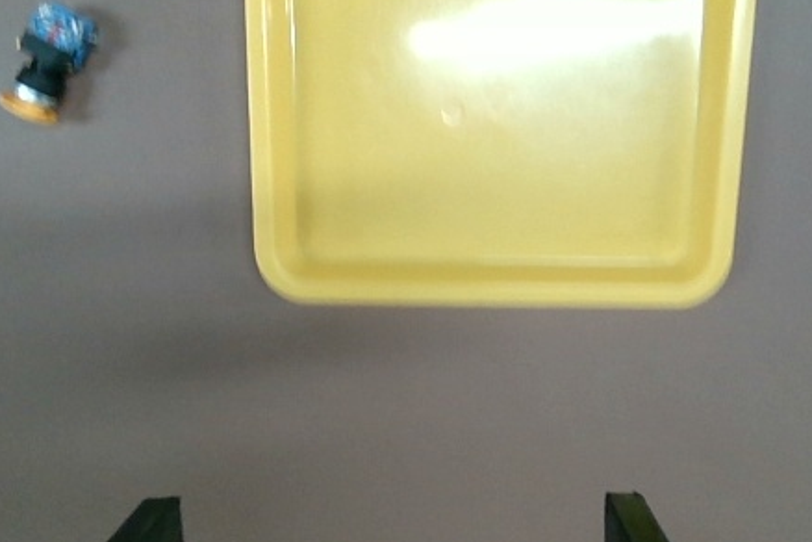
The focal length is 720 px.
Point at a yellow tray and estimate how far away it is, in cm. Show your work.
Position in the image: (497, 90)
Edges: (251, 100), (744, 106)
Apparent span = sqrt((744 - 251)^2 + (106 - 100)^2) = 493 px
Physical span ≈ 33.1 cm
Depth = focal length * physical span / apparent span = 720 * 33.1 / 493 = 48.3 cm
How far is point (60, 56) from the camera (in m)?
0.47
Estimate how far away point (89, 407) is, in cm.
55.2
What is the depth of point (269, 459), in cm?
55.9
